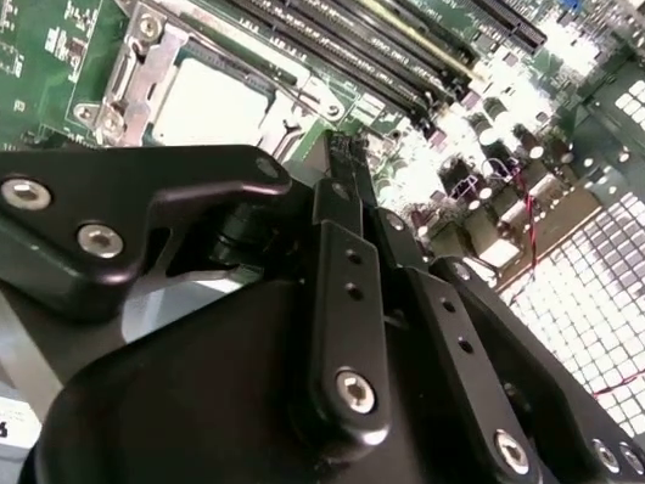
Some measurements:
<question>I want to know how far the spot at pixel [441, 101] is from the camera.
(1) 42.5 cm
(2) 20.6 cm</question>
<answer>(2)</answer>
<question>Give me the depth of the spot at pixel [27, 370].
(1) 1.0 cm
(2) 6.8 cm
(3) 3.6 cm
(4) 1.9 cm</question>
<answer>(2)</answer>
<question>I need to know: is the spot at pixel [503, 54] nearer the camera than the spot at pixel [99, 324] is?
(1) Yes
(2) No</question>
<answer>(2)</answer>
